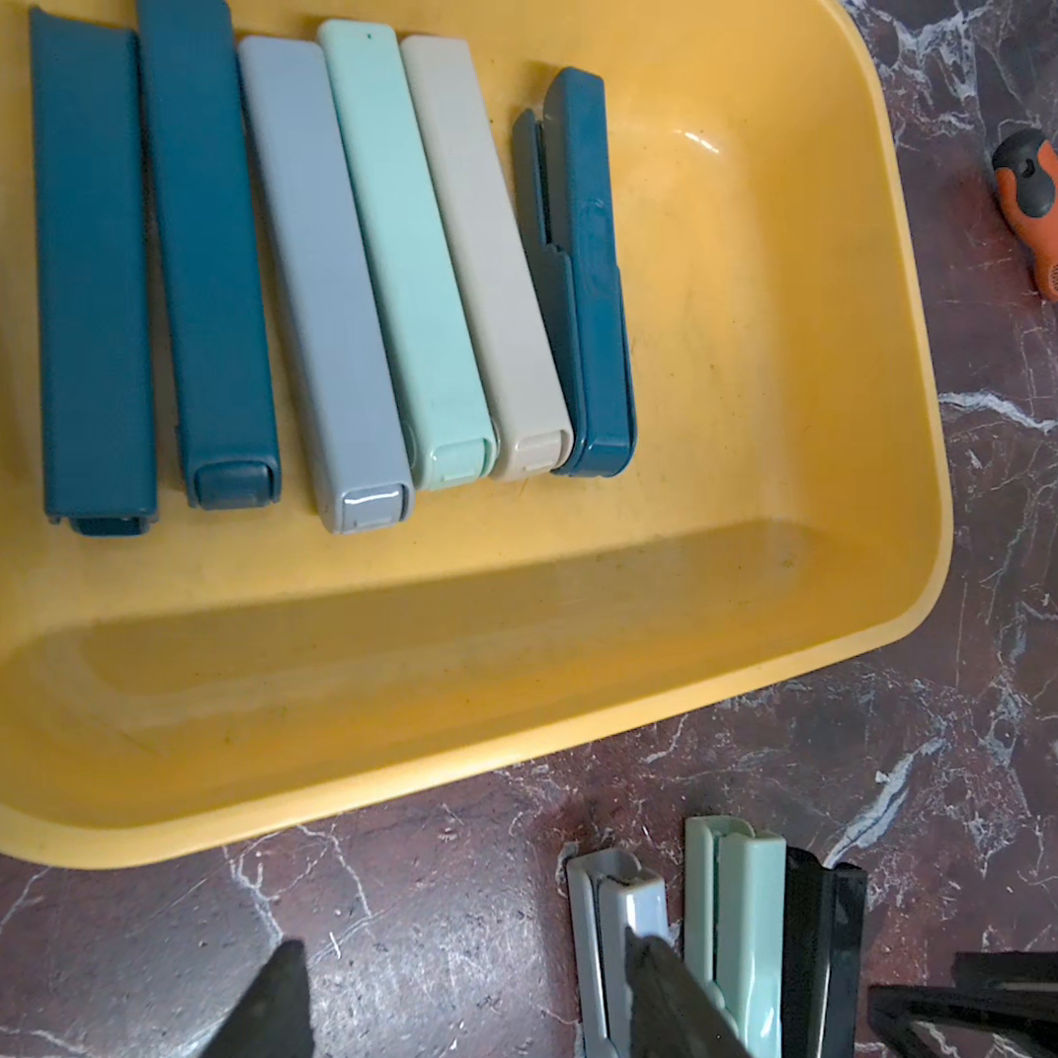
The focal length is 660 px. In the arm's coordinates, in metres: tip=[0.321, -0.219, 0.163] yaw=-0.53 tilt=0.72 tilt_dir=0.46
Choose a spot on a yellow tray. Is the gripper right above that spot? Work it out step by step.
Yellow tray: at (138, 700)
Spot straight below the gripper: (282, 797)
Offset right in the picture ≈ -0.045 m
Offset up in the picture ≈ 0.032 m
Picture right, in the arm's axes = (cos(yaw), sin(yaw)) = (cos(-0.53), sin(-0.53)) = (0.863, -0.506)
Picture up, in the arm's axes = (-sin(yaw), cos(yaw)) = (0.506, 0.863)
Move = offset right × picture right + offset up × picture up = -0.045 × (0.863, -0.506) + 0.032 × (0.506, 0.863) = (-0.023, 0.050) m
Goal = tip + move = (0.321, -0.219) + (-0.023, 0.050) = (0.298, -0.169) m
Distance to move = √((-0.023)² + 0.050²) = 0.055 m
Lined up (within 0.02 m)? 0.055 ≥ 0.02, so no
